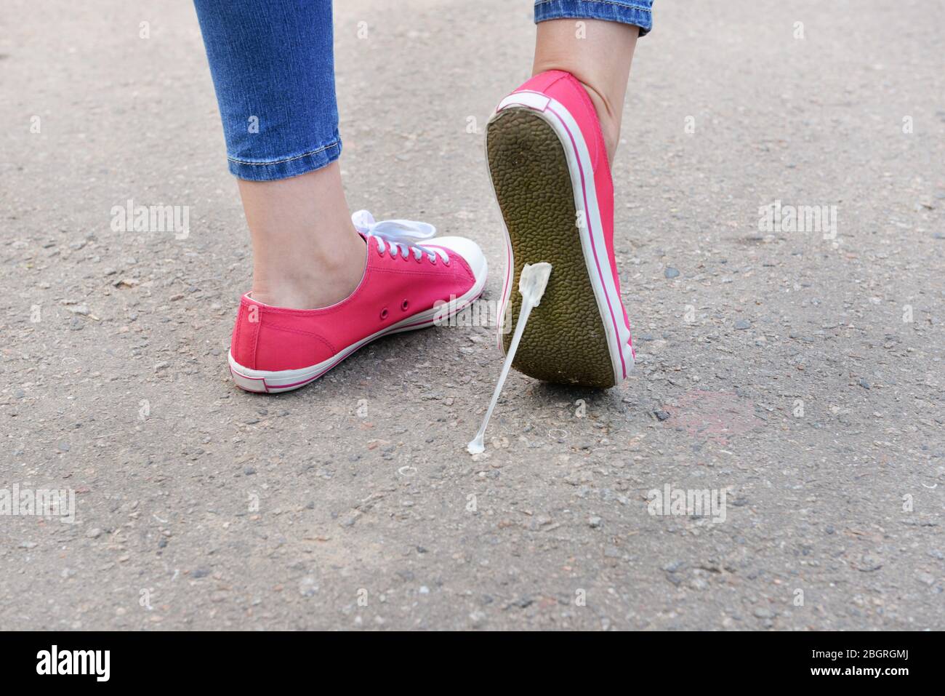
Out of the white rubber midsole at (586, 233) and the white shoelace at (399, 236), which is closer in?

The white rubber midsole.

